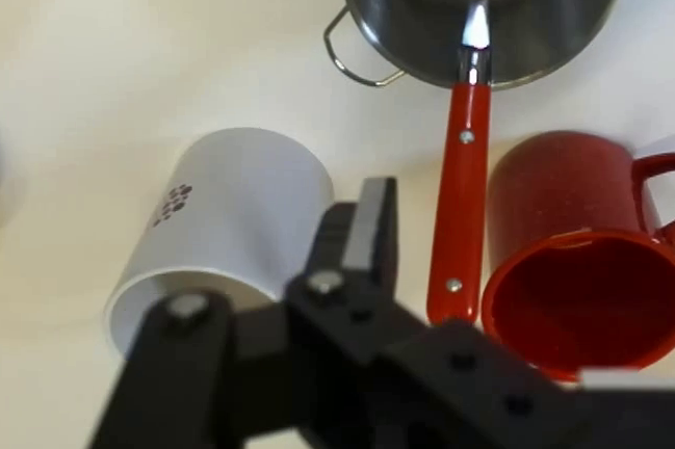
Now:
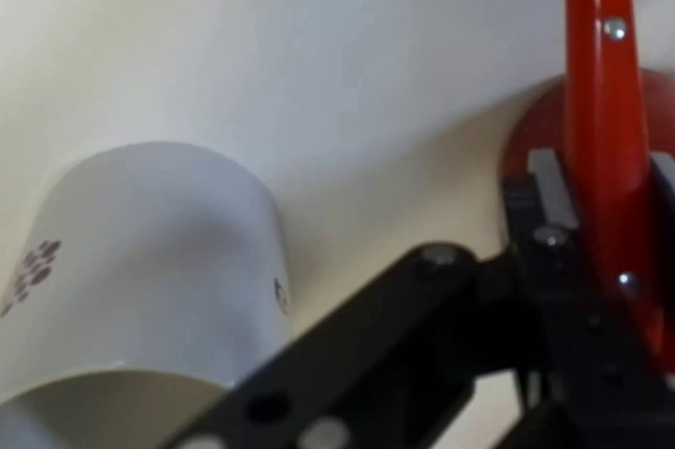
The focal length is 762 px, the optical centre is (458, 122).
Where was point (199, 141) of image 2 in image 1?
[286, 131]
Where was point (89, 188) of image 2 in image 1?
[212, 152]
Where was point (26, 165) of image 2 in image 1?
[177, 127]
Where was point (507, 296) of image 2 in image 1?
on the gripper
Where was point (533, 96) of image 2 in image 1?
[513, 144]
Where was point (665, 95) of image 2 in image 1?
[607, 162]
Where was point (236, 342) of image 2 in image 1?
[279, 271]
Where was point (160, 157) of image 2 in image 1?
[259, 139]
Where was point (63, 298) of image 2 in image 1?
[187, 224]
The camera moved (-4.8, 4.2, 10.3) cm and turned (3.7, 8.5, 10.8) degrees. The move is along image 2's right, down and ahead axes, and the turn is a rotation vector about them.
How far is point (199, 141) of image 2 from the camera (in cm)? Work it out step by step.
Match in image 1: (286, 131)
Lens distortion: small
Without the rotation = (286, 131) rotated by (-3.7, -8.5, -10.8) degrees = (172, 226)
Shift in y = 226 - 141 = 85 px
Pixels from centre = 226 - 122 = 104 px
Depth = (focal length * move down - pixels from centre * move ahead) / shift = (762 * 4.2 - 104 * 10.3) / 85 = (3200.4 - 1071.2) / 85 = 2129.2 / 85 = 25.0 cm
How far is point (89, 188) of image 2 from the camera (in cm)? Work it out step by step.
Match in image 1: (212, 152)
Lens distortion: small
Without the rotation = (212, 152) rotated by (-3.7, -8.5, -10.8) degrees = (94, 265)
Shift in y = 265 - 188 = 77 px
Pixels from centre = 265 - 122 = 143 px
Depth = (focal length * move down - pixels from centre * move ahead) / shift = (762 * 4.2 - 143 * 10.3) / 77 = (3200.4 - 1472.9) / 77 = 1727.5 / 77 = 22.4 cm
